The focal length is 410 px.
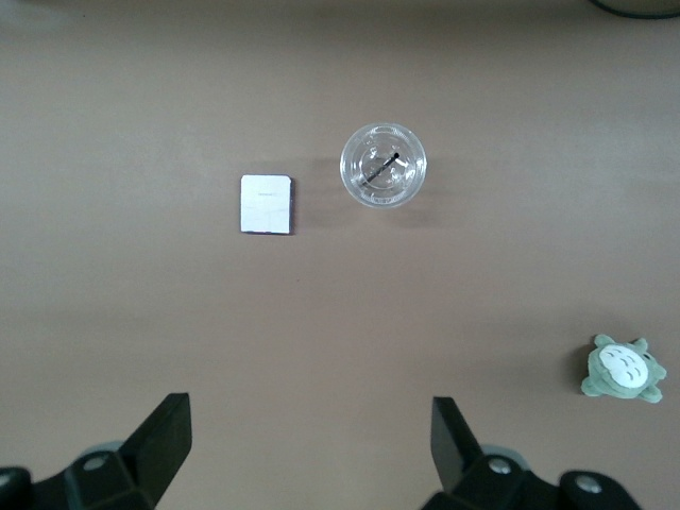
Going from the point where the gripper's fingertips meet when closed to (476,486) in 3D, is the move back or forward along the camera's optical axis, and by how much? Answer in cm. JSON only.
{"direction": "back", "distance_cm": 6.6}

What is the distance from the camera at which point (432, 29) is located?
0.59 metres

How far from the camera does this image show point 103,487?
9.7 centimetres

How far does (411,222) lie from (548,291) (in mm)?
232

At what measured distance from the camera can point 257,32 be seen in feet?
1.98

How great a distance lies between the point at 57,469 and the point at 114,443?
4.68 inches

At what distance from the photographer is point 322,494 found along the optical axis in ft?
2.17

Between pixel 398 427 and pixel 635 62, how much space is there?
0.64 metres

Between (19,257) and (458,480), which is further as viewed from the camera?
(19,257)

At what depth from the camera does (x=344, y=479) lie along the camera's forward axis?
65.8 cm

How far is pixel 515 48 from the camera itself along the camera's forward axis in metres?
0.59

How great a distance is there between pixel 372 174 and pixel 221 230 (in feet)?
0.89

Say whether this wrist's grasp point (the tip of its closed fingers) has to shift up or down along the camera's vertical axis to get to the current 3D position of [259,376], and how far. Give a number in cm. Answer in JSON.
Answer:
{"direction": "down", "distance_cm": 13.0}

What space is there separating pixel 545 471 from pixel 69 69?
3.162 feet

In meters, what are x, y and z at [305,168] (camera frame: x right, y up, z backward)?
(-0.056, 0.132, -0.618)

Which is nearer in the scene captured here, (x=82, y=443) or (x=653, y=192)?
(x=653, y=192)

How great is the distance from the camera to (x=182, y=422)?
144 mm

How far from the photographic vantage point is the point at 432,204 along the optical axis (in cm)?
61.3

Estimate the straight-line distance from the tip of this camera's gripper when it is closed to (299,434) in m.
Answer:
0.54

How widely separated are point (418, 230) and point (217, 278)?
0.32 meters

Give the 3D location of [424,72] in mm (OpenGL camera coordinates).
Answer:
(119, 268, -597)

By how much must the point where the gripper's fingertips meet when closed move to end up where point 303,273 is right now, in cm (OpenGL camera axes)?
(-5.0, 3.4, -46.8)

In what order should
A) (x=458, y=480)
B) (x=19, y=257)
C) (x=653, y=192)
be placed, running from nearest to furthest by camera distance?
(x=458, y=480) → (x=653, y=192) → (x=19, y=257)

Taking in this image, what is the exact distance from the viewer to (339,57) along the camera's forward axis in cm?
60.0

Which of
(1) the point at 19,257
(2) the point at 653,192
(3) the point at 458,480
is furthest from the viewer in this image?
(1) the point at 19,257

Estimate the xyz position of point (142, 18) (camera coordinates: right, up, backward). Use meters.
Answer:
(-0.298, 0.355, -0.608)
